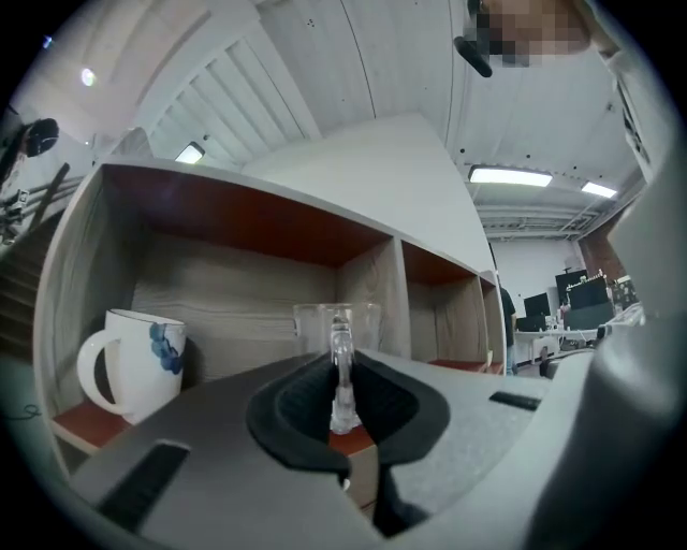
Question: Estimate the true distance between point [375, 210] and point [461, 252]. Tell me briefly.
Answer: Straight-line distance, point [375, 210] to point [461, 252]: 19.2 inches.

Question: distance from camera to point [433, 206]? Tell me briefly.
Answer: The distance from the camera to point [433, 206] is 29.6 inches.

Question: For this image, determine the depth of point [461, 252]. Tell me briefly.
Answer: Point [461, 252] sits 25.5 inches from the camera.

Question: What distance separates point [334, 222] from the camera? Tell me briefly.
Answer: Point [334, 222] has a depth from the camera of 6.3 inches.

Question: What is the distance between point [370, 175] and point [334, 222], measured point to point? Tell me briefly.
Answer: distance from point [370, 175] to point [334, 222] is roughly 38.6 inches

Question: I want to know how far point [323, 142] is from point [433, 206]. Tell me briefly.
Answer: Straight-line distance, point [323, 142] to point [433, 206]: 45.3 inches.

Question: Guess how far point [323, 142] is from the lens. Tell me briefly.
Answer: Measured from the camera, point [323, 142] is 48.1 inches away.

Question: Tell me how far into the scene point [370, 175] sits, measured from the camera. Tell me briefly.
Answer: The z-distance from the camera to point [370, 175] is 36.8 inches.

